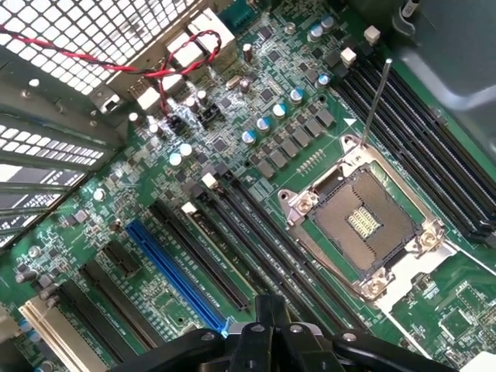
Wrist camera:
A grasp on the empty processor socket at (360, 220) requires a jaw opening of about 60 mm.
